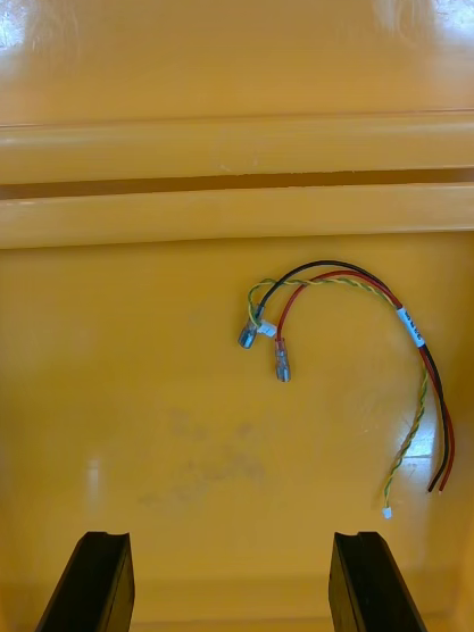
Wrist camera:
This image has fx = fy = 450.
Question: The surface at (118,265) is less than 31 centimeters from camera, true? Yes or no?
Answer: yes

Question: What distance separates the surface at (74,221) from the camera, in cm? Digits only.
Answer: 13.9

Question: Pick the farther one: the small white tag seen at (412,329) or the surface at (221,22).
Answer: small white tag seen at (412,329)

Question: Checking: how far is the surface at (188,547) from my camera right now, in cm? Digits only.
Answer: 27.1

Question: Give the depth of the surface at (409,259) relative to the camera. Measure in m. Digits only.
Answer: 0.213

